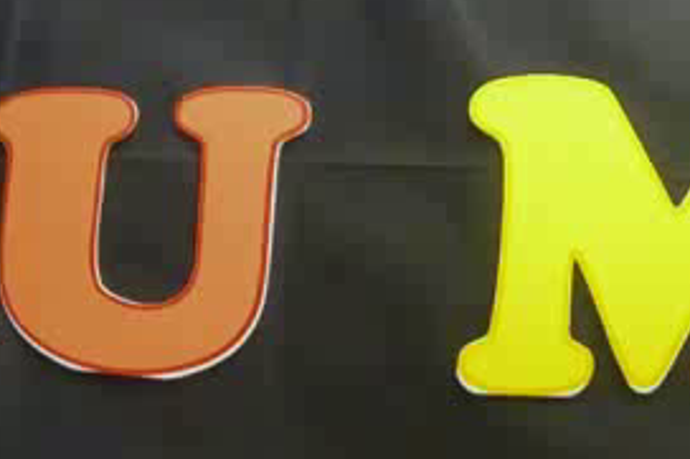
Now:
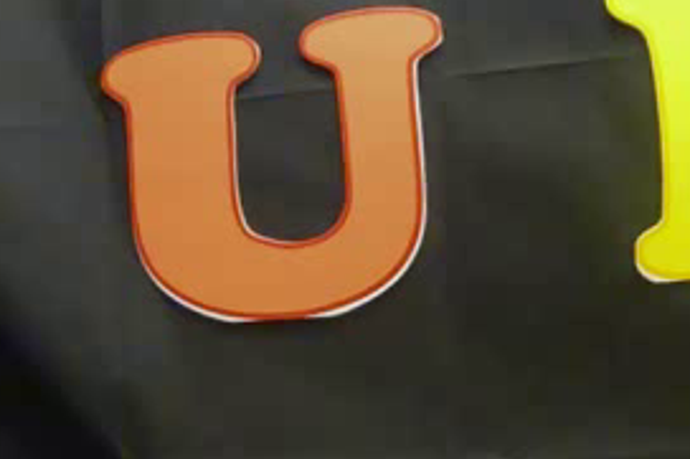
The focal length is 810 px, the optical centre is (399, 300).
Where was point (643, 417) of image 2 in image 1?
out of view
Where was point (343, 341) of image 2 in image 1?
[176, 403]
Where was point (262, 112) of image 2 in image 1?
[130, 174]
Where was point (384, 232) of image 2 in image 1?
[224, 306]
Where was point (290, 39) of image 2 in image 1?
[168, 105]
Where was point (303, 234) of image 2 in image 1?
[150, 297]
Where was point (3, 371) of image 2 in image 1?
out of view
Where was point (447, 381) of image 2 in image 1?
[261, 456]
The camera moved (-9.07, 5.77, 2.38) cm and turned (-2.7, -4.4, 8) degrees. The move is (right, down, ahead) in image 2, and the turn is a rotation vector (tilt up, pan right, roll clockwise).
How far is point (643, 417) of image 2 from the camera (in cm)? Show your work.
Same point in image 1: out of view, so can't triangulate
Estimated depth ≈ 66.8 cm
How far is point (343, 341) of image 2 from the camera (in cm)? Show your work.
Same point in image 1: (176, 403)
Lens distortion: too large to triangulate
Estimated depth ≈ 71.0 cm
